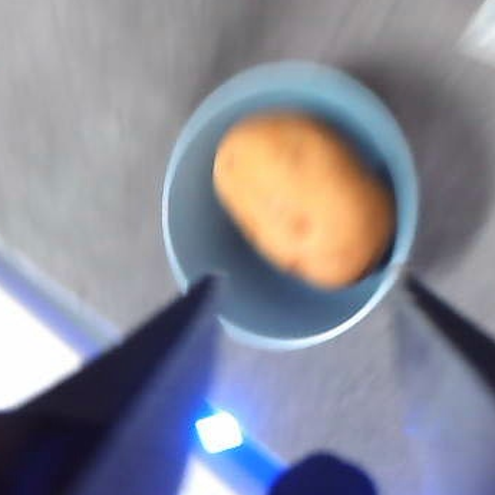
A grasp on the potato near (307, 204) requires a jaw opening of about 0.061 m.
The depth of the potato near (307, 204) is 0.270 m.
The maximum extent of the potato near (307, 204) is roughly 0.091 m.
